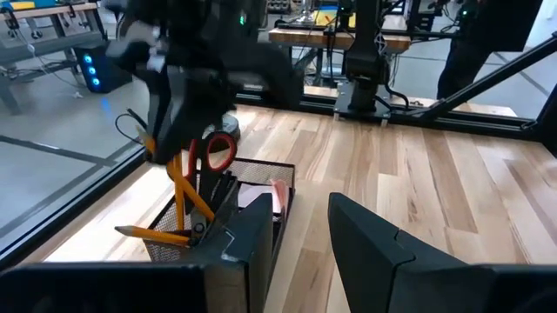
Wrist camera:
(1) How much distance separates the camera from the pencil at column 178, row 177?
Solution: Approximately 0.25 m.
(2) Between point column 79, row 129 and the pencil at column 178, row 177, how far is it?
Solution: Approximately 2.87 m.
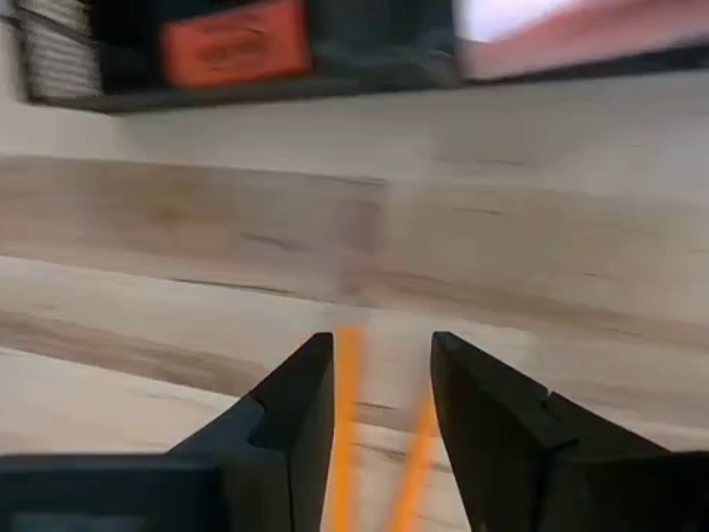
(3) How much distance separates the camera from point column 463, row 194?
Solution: Approximately 0.15 m.
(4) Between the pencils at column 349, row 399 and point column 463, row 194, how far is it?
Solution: Approximately 0.08 m.
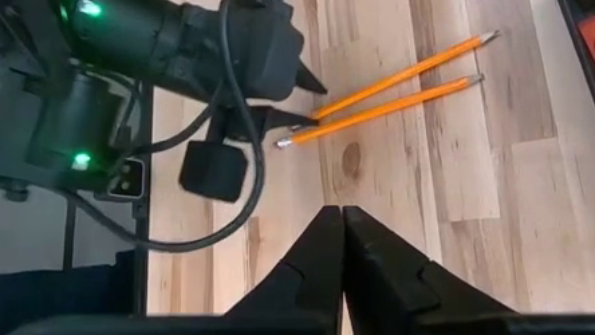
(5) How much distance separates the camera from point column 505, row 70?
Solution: Approximately 0.31 m.
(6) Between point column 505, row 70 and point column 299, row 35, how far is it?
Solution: Approximately 0.16 m.
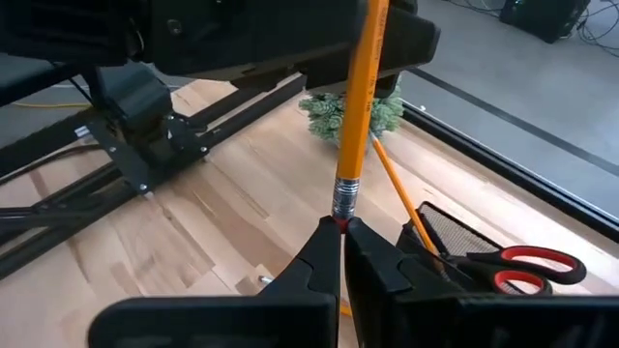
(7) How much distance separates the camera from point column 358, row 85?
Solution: Approximately 0.09 m.
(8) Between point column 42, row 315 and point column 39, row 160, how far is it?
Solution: Approximately 0.28 m.
